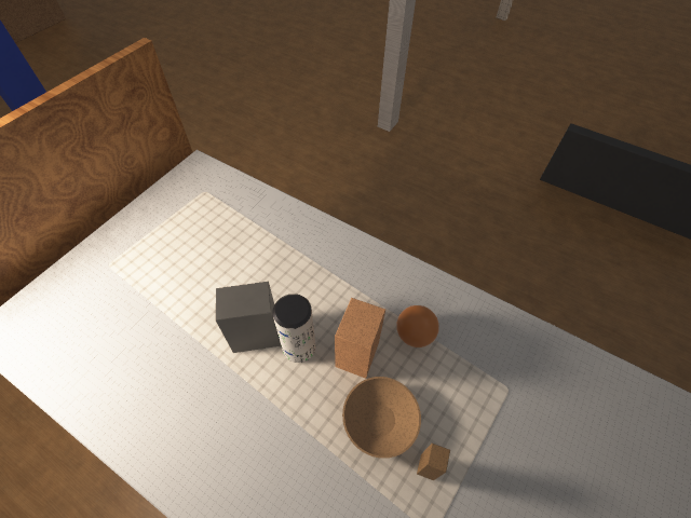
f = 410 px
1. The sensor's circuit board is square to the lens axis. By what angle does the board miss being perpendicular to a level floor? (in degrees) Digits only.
55
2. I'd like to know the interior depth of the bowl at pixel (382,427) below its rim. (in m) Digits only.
0.026
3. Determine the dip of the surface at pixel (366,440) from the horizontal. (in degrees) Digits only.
37
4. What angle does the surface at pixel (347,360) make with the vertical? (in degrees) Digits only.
0
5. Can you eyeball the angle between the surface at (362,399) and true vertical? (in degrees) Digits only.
55
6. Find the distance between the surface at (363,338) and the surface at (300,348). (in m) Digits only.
0.106
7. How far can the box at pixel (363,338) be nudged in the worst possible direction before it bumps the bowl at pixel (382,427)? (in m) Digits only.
0.009
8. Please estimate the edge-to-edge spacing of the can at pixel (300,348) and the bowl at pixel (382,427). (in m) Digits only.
0.086
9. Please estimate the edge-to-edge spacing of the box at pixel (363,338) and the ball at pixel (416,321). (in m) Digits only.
0.028
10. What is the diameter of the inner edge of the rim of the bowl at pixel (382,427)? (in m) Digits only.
0.106
